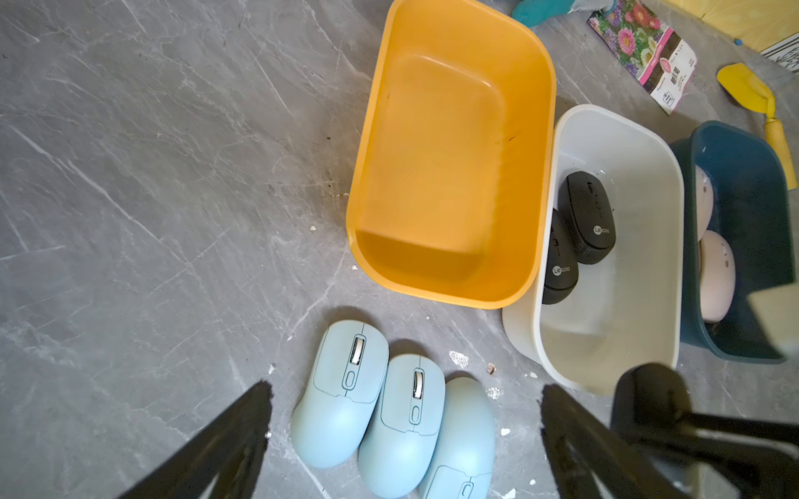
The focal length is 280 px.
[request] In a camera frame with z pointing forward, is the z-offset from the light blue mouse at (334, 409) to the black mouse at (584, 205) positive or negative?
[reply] positive
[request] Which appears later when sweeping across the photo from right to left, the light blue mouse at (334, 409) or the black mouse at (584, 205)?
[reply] the light blue mouse
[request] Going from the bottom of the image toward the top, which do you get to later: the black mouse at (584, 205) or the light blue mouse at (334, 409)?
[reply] the black mouse
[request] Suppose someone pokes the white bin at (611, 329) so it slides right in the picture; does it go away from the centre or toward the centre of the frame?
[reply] away from the centre
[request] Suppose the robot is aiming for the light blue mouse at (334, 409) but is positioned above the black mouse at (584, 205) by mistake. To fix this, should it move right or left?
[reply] left
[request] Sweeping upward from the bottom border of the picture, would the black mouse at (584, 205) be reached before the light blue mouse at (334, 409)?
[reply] no
